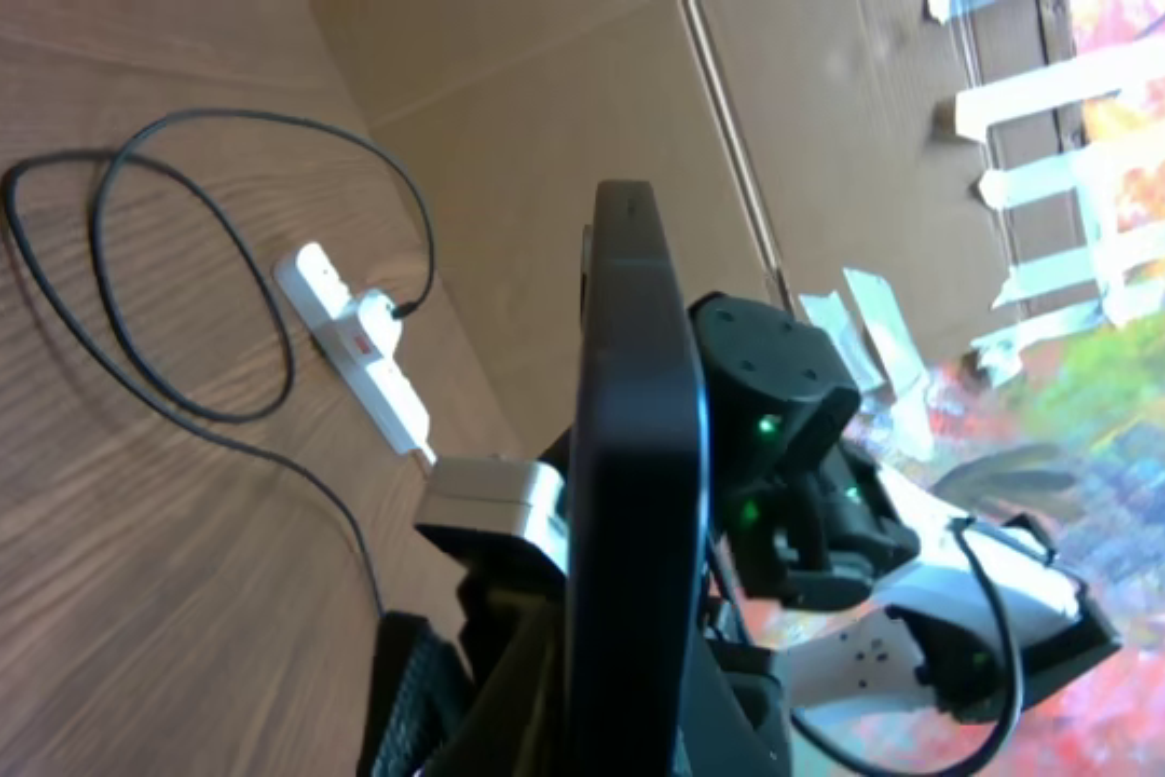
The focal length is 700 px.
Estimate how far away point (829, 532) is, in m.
0.301
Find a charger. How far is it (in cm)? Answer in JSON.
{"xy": [352, 324], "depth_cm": 58.0}
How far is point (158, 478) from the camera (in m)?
0.377
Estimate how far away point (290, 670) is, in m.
0.421
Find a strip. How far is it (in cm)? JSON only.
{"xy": [1094, 74], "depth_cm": 88.4}
